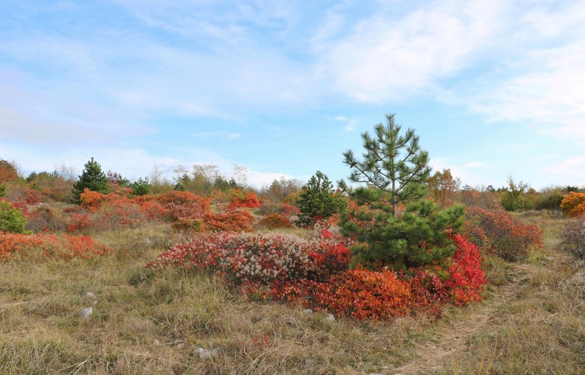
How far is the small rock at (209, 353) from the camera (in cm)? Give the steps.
Opposite edges: (199, 354), (217, 353)
Real span ≈ 19.1 cm
Apparent span = √((217 - 199)² + (354 - 353)²) = 18 px
Focal length ≈ 350 px
Distance = focal length × real span / apparent span = 350 × 19.1 / 18 = 371.4 cm
